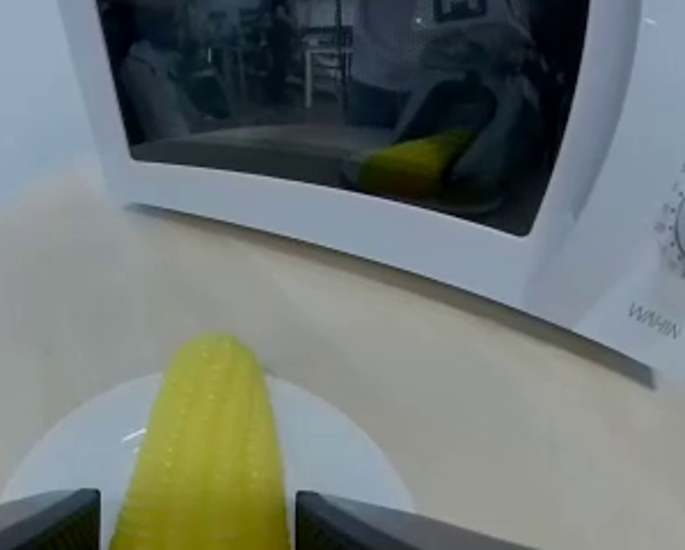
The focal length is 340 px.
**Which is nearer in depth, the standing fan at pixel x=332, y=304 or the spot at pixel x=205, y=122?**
Standing fan not found.

**Depth reading at the plate at pixel x=349, y=445 in m? Leave out the unit.**
0.129

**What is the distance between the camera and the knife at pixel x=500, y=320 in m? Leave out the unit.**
Knife not visible.

**Of the spot at pixel x=312, y=124 and the spot at pixel x=138, y=214, which lies nearer to the camera?**
spot at pixel x=312, y=124

